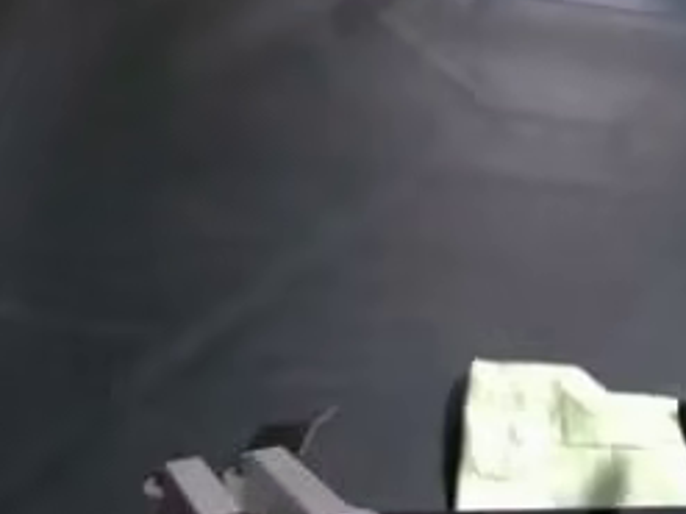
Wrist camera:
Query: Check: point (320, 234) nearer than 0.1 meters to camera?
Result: nope
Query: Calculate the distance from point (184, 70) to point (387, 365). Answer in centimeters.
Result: 14.5 centimeters
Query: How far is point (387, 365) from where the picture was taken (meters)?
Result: 0.257 meters
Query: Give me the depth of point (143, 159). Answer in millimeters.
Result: 307 millimeters
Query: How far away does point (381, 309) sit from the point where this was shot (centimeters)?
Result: 27.0 centimeters
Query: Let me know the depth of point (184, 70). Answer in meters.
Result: 0.339 meters
